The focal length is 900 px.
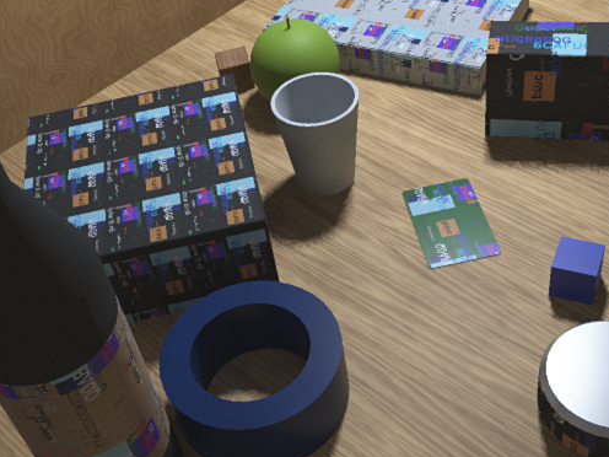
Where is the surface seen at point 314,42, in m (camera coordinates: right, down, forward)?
(0.009, -0.157, 0.758)

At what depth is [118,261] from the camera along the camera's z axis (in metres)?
0.60

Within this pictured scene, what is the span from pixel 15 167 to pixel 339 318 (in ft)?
1.15

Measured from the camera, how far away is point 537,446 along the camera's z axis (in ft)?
1.76

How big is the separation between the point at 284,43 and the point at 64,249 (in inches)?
15.51

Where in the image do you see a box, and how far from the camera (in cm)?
(157,192), 63.8 cm

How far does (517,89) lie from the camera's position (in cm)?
70.4

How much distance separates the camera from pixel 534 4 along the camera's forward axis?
87.5cm

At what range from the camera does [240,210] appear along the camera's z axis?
2.010 ft

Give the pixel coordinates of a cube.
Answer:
[576,270]

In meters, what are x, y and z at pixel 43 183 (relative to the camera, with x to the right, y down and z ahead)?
(-0.192, -0.033, 0.661)

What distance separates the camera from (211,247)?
2.007 feet

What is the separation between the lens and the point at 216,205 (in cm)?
61.9

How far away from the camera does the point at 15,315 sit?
1.308 feet

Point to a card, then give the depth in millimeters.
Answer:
(449, 224), 676 millimeters
